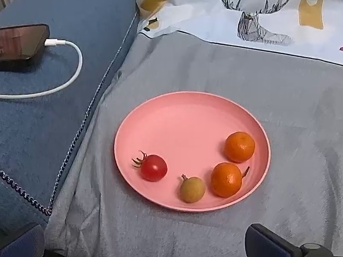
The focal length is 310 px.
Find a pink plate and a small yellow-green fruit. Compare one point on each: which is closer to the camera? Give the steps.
Pink plate: at (189, 119), depth ≈ 43.4 cm
Small yellow-green fruit: at (192, 189), depth ≈ 34.4 cm
Comparison: 34.4 < 43.4
Answer: small yellow-green fruit
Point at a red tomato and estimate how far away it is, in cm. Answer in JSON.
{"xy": [153, 168], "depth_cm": 36.4}
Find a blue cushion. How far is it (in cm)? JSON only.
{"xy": [21, 106], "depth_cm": 28.8}
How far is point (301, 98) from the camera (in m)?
0.47
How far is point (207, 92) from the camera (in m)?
0.48
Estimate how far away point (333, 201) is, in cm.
33.4
